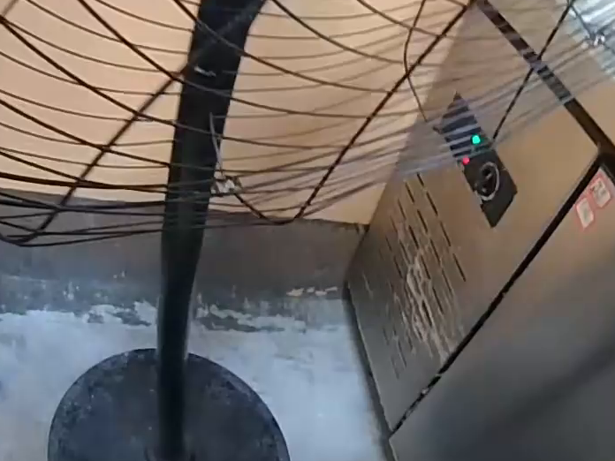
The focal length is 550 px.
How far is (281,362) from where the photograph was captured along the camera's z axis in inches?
41.51

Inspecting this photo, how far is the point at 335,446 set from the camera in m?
0.968

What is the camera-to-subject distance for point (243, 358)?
3.387ft

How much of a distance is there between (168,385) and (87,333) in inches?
16.92

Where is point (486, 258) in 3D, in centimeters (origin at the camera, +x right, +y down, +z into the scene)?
(21.7, 3.5, 64.0)

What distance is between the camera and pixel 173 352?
22.09 inches

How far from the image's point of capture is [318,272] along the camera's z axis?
3.641 feet

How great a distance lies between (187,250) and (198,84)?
15.9cm

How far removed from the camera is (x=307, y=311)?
1123 millimetres

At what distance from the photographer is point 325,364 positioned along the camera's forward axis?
1.080 meters

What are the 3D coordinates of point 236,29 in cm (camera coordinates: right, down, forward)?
(-4.9, -12.2, 32.0)

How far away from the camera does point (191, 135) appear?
1.222ft

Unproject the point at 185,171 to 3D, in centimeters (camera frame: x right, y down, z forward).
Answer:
(-9.1, -4.2, 39.3)

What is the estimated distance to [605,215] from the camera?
29.96 inches
